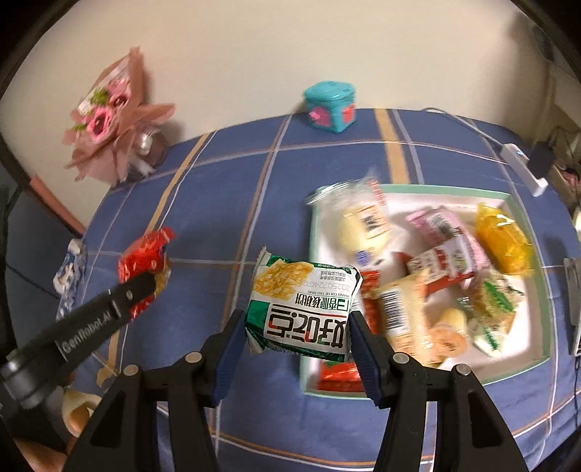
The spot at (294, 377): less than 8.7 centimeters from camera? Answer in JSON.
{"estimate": false}
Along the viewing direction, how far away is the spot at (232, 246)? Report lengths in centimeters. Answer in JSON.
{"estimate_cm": 29.4}
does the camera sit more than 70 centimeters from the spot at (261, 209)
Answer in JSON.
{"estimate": false}
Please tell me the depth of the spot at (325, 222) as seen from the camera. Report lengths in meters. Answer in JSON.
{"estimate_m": 0.234}
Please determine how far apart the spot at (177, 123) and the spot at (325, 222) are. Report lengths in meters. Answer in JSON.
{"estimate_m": 0.542}
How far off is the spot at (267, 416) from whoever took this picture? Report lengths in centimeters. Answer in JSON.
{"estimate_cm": 18.1}
